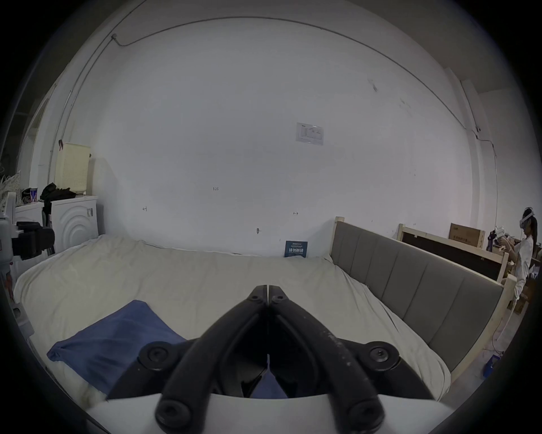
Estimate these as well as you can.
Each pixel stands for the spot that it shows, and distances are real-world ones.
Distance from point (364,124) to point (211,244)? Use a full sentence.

A string stretched from point (211,244) to point (364,124) would measure 171.5 centimeters.

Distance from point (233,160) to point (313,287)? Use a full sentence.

A string stretched from point (313,287) to point (233,160) would measure 98.8 centimeters.

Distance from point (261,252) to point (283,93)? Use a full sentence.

A string stretched from point (283,93) to point (261,252) would measure 131.4 centimeters.

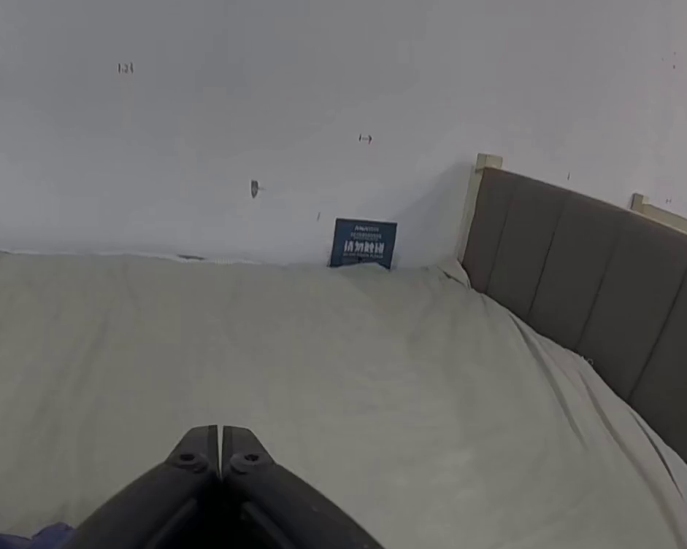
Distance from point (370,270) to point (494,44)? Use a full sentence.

A string stretched from point (494,44) to point (370,270) would measure 74.4 centimeters.

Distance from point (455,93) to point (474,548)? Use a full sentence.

A string stretched from point (474,548) to point (455,93) would measure 105.5 centimeters.

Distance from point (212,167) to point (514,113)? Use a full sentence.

A string stretched from point (514,113) to point (212,167) would measure 89.1 centimeters.

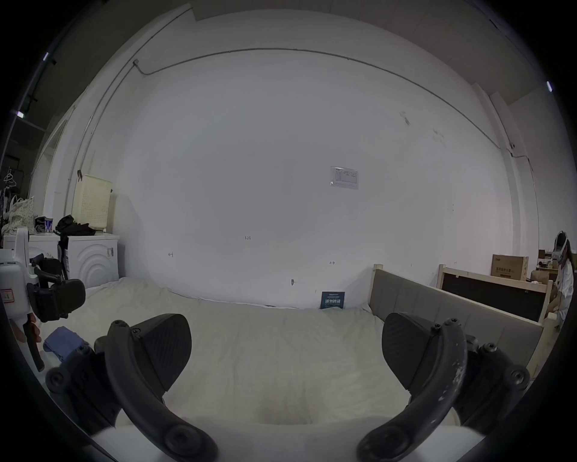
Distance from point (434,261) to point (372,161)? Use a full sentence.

A string stretched from point (372,161) to point (434,261) would measure 110.2 centimeters.

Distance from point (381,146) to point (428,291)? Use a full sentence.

A string stretched from point (428,291) to point (381,146) would measure 122.5 centimeters.

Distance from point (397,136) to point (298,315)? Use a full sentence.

A string stretched from point (298,315) to point (397,136) would measure 174.3 centimeters.

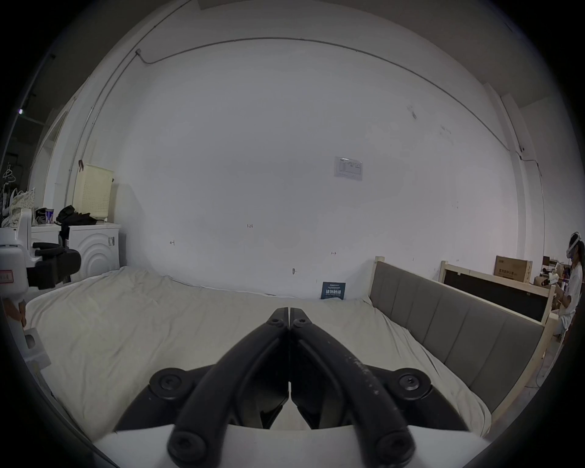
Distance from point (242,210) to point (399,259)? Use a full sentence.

A string stretched from point (399,259) to point (242,210) would measure 129.1 centimeters.

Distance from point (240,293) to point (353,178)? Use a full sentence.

A string stretched from point (353,178) to point (240,293) would measure 116.0 centimeters.

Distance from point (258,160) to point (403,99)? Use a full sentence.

A string stretched from point (403,99) to point (258,160) would measure 166.5 centimeters.

